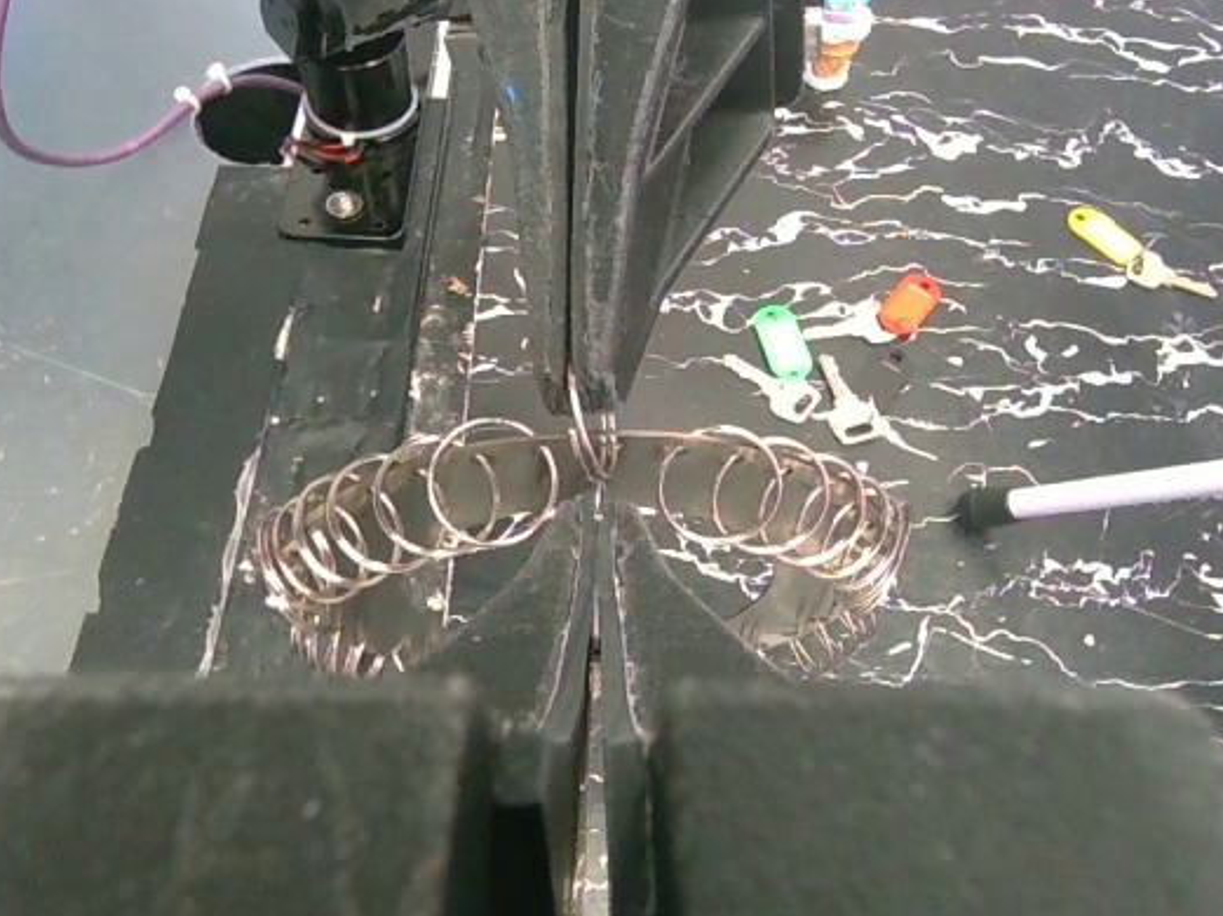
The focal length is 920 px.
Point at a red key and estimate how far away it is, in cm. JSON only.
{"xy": [914, 301], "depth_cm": 50.8}
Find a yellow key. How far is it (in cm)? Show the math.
Location: (1090, 224)
Edges: (1073, 210), (1135, 259)
Size in pixels = √((1135 - 1073)² + (259 - 210)²) = 79 px
Physical size ≈ 4.7 cm
Depth = focal length × physical size / size in pixels = 920 × 4.7 / 79 = 54.7 cm
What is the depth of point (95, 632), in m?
0.38
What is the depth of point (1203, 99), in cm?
63.3
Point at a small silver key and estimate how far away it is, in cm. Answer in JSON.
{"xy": [855, 414], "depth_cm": 46.8}
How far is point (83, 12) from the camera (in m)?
0.60
